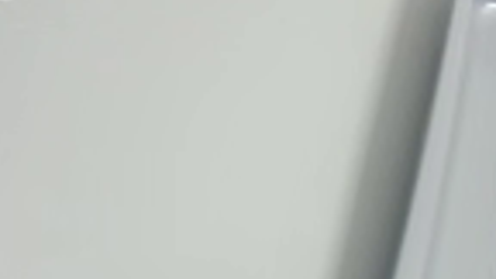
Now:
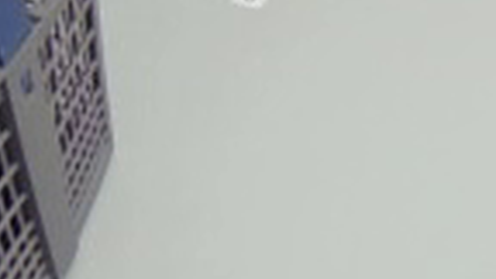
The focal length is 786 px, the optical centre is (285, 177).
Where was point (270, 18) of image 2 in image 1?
[18, 10]
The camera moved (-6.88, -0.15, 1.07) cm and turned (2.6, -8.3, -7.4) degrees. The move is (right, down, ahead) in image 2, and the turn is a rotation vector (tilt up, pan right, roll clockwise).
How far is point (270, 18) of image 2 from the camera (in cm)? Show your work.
Match in image 1: (18, 10)
Lens distortion: too large to triangulate
Depth ≈ 43.2 cm
